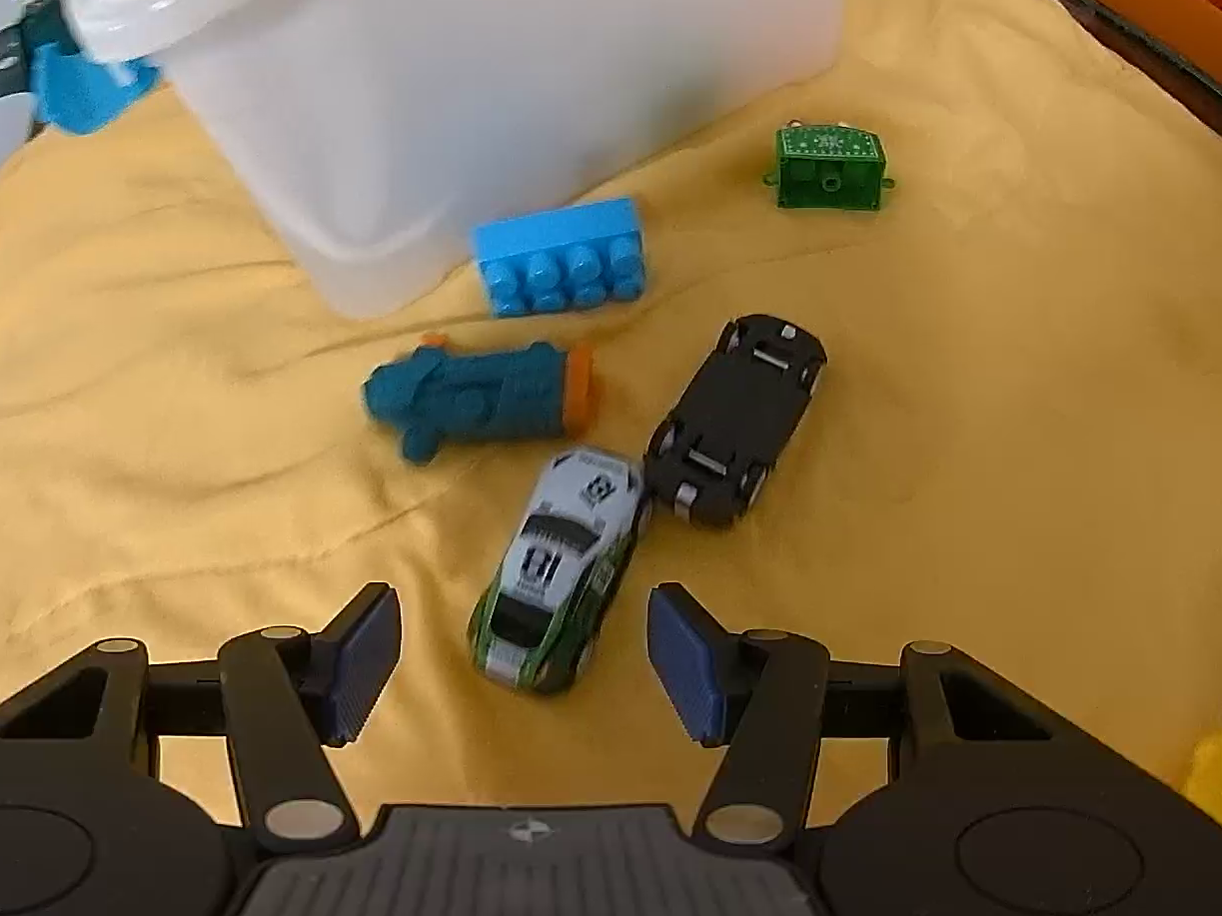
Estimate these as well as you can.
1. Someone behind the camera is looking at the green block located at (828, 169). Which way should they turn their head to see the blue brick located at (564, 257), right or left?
left
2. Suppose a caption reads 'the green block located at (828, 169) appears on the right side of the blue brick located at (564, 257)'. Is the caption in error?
no
